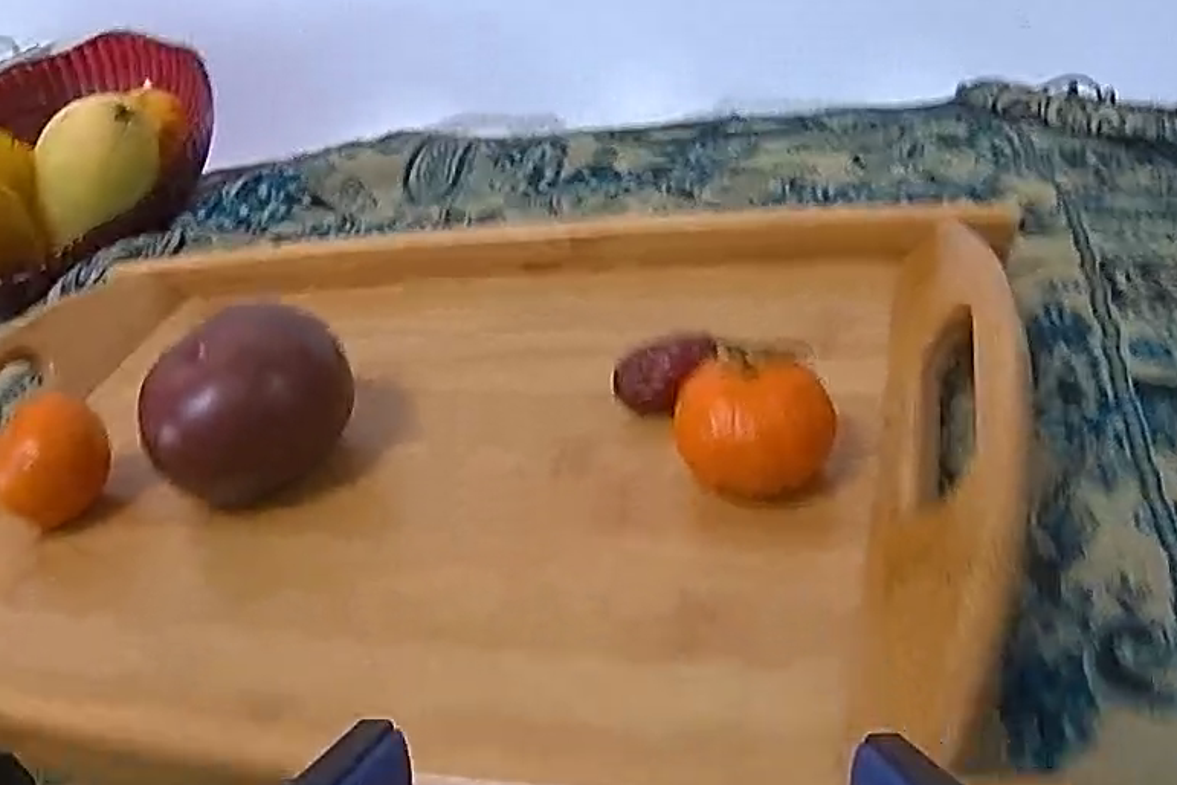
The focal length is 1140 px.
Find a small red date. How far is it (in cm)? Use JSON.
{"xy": [660, 370], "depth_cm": 31.2}
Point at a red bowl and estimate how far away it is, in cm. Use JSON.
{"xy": [17, 100], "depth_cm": 65.2}
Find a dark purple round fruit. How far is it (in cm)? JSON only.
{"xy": [248, 405], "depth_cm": 29.8}
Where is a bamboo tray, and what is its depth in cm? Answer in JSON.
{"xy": [496, 629], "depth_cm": 26.1}
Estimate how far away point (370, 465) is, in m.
0.33
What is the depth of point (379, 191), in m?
0.56
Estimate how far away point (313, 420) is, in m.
0.31
